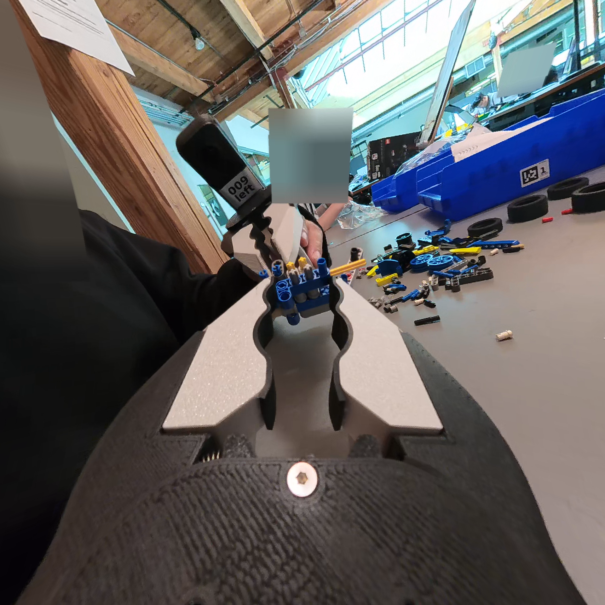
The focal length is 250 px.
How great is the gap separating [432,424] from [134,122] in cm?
106.0

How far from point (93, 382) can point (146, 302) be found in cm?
13.5

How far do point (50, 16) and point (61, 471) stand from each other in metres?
1.026

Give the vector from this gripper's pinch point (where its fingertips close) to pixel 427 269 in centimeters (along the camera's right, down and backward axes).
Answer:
(17.7, -3.2, -20.7)

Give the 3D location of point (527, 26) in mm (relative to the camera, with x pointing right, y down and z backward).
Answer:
(3535, -4348, -3996)

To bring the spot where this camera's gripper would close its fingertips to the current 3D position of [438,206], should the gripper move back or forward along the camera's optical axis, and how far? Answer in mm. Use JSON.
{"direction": "forward", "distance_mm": 341}

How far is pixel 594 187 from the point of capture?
313mm

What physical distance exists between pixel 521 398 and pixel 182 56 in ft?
17.742

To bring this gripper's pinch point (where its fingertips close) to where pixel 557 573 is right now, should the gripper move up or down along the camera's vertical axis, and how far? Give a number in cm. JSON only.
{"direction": "down", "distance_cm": 5.9}

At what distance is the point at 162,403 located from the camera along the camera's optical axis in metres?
0.068

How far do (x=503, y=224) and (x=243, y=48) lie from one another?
5488mm

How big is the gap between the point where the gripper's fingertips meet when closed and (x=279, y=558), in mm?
125

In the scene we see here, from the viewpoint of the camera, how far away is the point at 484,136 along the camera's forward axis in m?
0.525

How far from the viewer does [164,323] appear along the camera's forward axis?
0.369 metres

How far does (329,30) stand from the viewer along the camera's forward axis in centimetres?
403.5

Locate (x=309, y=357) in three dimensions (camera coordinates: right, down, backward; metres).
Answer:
(0.008, 0.065, -0.298)

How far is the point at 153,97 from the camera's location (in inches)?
155.85

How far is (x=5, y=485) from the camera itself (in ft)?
0.563

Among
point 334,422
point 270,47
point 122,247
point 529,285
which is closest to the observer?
point 334,422

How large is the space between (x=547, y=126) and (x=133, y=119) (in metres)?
1.009

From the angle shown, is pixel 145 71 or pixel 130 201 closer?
pixel 130 201

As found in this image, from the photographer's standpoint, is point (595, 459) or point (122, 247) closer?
point (595, 459)

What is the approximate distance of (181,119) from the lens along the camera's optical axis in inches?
167.67

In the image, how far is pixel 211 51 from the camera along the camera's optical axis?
380.7 centimetres

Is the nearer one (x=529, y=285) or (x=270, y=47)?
(x=529, y=285)

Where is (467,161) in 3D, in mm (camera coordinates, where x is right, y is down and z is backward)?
(281, -240, -432)

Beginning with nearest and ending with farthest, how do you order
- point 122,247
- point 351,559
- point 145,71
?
point 351,559 → point 122,247 → point 145,71
